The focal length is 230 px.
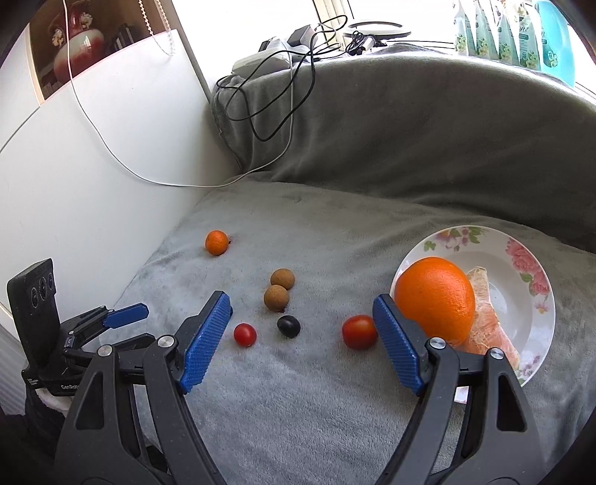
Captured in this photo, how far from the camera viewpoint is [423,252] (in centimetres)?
20.3

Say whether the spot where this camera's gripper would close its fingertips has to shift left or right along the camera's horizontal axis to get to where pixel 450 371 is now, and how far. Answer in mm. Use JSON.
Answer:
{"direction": "right", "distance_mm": 47}

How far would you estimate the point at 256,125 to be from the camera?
1.250ft

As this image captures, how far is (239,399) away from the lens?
0.17 m

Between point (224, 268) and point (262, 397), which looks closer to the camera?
point (262, 397)

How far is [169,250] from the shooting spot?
1.227 feet

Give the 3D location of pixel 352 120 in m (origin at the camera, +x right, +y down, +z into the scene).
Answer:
(0.073, -0.157, 0.280)

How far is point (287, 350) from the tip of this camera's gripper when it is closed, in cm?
10.5

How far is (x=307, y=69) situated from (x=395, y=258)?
275 millimetres

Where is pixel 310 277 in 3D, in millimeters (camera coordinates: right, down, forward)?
(12, 47, 256)

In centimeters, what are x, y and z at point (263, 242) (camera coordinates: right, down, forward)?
(-4.9, 1.0, 31.7)

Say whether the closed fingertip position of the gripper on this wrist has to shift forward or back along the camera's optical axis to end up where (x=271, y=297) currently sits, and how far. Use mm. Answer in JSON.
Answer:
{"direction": "forward", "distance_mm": 98}

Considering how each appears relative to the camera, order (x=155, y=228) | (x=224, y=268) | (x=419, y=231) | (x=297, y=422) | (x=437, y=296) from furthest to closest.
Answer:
(x=155, y=228) > (x=224, y=268) > (x=419, y=231) > (x=297, y=422) > (x=437, y=296)

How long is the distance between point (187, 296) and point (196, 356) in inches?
9.89

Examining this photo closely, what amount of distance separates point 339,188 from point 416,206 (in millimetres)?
137

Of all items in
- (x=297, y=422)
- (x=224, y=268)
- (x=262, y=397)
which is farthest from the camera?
(x=224, y=268)

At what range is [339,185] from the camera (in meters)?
0.37

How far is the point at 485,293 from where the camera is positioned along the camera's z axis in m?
0.15

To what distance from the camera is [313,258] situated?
0.897ft

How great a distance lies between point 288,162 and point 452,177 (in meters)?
0.28

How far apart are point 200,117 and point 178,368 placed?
0.48 m

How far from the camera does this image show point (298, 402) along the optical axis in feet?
0.53

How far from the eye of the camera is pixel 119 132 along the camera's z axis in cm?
27.7

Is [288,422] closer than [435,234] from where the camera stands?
Yes

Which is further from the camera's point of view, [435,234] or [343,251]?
[343,251]

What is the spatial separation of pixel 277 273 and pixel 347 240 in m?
0.09

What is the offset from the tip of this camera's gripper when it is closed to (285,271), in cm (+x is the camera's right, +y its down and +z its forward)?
(-1.6, 0.3, 12.2)
